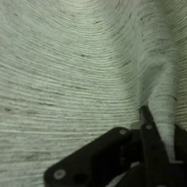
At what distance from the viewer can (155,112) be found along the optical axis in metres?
0.14

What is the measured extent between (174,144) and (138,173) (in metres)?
0.03

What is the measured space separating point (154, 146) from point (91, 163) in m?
0.03

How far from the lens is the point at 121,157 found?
0.12 meters

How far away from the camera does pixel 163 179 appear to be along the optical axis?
7.1 centimetres

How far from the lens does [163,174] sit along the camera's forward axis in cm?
7.4

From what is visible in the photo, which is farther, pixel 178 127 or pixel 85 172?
pixel 178 127

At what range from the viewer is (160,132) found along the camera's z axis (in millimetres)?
119

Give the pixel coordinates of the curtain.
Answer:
[50,78]

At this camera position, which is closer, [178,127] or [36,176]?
[178,127]

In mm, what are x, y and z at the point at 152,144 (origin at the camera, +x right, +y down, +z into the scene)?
(31, 27, 98)

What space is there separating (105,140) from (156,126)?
1.50 inches

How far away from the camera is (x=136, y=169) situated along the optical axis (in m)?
0.09

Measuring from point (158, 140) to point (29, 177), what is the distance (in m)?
0.12

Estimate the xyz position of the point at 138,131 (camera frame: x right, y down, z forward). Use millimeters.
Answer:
(32, 26, 130)

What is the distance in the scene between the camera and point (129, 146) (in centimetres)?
11.9

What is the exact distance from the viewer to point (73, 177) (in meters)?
0.09
